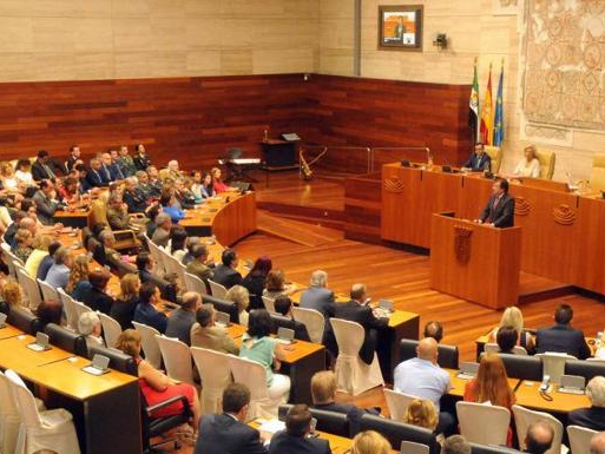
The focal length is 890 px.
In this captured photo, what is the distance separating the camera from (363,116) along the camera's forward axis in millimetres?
19864

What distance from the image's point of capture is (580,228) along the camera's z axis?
468 inches

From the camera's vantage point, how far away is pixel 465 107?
17.5m

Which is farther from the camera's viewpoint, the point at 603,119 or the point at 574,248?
the point at 603,119

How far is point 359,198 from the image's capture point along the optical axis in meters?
15.0

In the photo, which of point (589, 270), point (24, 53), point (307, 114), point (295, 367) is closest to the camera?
point (295, 367)

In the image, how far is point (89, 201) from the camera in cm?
1394

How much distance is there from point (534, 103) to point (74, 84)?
9.07 m

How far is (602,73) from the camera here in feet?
48.1

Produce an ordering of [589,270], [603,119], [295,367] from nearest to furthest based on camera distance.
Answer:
1. [295,367]
2. [589,270]
3. [603,119]

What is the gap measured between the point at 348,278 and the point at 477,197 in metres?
2.32

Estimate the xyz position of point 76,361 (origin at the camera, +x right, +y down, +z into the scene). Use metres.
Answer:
(-1.76, 1.04, 6.91)

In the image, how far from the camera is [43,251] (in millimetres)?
10217

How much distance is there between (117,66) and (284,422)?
552 inches

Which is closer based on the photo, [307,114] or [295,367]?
[295,367]

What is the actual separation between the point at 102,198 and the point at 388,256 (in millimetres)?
4527

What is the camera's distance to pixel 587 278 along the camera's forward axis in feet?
38.8

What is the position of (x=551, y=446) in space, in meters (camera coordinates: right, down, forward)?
(1.55, 1.37, 5.58)

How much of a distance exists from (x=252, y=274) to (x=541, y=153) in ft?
22.4

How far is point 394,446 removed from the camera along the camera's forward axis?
5658 millimetres

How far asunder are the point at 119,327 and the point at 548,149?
34.0 feet

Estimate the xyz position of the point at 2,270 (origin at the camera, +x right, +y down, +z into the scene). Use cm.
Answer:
(-359, 52, 1067)

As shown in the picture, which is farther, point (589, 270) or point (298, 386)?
point (589, 270)
